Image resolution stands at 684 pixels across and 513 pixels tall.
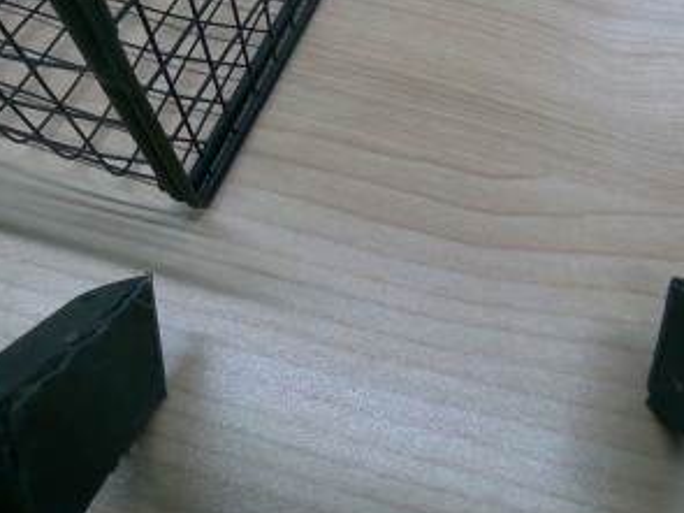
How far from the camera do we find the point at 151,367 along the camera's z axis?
0.080 m

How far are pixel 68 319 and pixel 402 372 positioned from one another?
57 millimetres

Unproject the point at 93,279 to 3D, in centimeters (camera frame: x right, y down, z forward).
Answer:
(-5.2, 0.5, 10.8)

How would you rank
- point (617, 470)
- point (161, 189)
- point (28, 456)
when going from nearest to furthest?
point (28, 456), point (617, 470), point (161, 189)

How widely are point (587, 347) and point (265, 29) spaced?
0.116 meters

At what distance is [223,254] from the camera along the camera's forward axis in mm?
109

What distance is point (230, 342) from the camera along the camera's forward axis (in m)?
0.100

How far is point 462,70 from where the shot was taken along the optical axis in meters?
0.132

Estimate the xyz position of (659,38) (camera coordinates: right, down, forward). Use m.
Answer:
(0.088, -0.060, 0.135)

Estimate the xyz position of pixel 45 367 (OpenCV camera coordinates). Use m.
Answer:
(-0.034, 0.013, 0.059)

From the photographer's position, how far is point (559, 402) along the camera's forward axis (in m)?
0.092

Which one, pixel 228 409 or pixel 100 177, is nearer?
pixel 228 409

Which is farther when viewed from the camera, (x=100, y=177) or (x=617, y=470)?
(x=100, y=177)

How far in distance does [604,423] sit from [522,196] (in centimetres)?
5.1

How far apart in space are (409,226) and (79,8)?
0.071 m

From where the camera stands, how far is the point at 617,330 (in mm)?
98

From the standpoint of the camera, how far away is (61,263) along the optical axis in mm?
110

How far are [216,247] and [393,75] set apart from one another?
0.065 meters

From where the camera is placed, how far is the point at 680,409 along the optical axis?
2.96 inches

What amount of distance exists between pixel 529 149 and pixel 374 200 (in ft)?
0.132

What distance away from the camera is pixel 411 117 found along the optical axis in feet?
0.410

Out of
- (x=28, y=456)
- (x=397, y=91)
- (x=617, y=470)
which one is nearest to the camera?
(x=28, y=456)

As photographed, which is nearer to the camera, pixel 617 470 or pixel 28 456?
pixel 28 456
